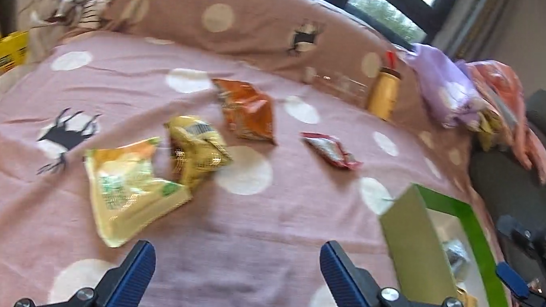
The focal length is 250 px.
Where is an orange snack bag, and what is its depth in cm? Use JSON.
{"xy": [247, 109], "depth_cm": 26.5}
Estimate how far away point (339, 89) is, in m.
0.53
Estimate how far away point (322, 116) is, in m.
0.42
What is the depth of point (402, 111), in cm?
58.2
